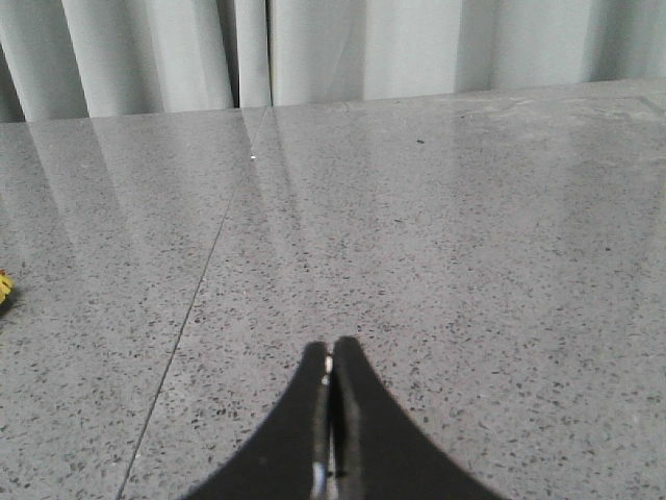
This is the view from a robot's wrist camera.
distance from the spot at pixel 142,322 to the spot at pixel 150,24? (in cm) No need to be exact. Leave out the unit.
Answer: 50
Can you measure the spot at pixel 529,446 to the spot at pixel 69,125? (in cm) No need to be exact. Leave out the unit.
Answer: 64
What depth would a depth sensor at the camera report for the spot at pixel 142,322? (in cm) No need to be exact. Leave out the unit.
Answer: 27
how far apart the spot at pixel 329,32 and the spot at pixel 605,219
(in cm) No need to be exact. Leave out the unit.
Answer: 44
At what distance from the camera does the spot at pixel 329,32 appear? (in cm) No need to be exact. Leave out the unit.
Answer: 65
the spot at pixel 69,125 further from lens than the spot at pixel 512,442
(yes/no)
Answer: yes
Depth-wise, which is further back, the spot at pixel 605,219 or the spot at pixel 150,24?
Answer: spot at pixel 150,24
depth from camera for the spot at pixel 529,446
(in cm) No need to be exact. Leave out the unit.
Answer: 19
